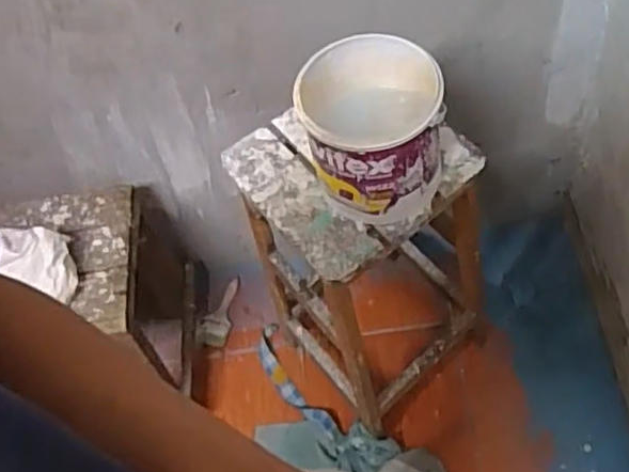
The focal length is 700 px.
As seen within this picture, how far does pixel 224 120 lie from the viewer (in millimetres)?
1330

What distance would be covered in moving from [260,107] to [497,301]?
689mm

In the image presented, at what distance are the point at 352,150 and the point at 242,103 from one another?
51.9cm

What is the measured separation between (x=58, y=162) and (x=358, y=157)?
76.2 centimetres

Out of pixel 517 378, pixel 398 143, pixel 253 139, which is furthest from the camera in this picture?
pixel 517 378

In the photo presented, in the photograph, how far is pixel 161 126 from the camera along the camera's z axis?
1.331 metres

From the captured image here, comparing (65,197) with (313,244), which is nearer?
(313,244)

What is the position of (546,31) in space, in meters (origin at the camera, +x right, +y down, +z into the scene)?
(0.396, -0.348, 1.134)

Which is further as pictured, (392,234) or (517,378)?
(517,378)

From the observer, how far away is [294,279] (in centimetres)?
125.3

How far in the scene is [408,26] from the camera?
112.2cm

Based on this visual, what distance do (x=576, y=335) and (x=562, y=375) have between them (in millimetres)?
86

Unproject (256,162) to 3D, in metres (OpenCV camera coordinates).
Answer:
(-0.084, -0.113, 1.057)

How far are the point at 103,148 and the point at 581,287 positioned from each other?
1.022 m

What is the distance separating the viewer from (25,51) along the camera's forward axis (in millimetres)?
1157

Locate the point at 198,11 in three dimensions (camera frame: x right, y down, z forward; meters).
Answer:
(-0.183, -0.356, 1.085)

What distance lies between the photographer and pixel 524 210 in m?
1.594

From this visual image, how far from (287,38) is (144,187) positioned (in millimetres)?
489

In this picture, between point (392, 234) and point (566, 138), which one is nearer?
point (392, 234)

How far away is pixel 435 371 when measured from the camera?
1.575m

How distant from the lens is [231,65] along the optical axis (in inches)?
47.25

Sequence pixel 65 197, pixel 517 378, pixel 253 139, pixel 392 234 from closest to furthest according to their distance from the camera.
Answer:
pixel 392 234 → pixel 253 139 → pixel 65 197 → pixel 517 378

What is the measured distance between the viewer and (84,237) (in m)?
1.312
